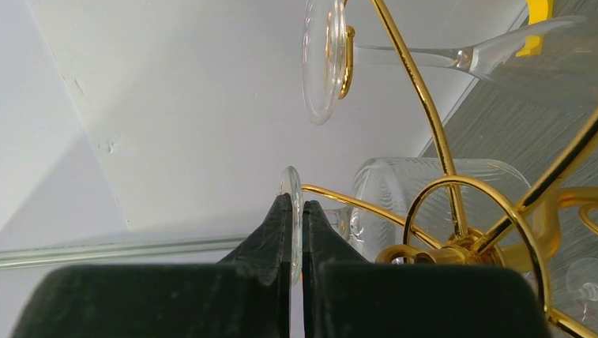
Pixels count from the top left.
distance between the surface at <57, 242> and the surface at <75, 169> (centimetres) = 28.3
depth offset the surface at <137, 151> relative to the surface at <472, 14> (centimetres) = 12.2
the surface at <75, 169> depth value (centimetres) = 58.1
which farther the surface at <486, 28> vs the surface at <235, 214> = surface at <235, 214>
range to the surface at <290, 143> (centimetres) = 61.1
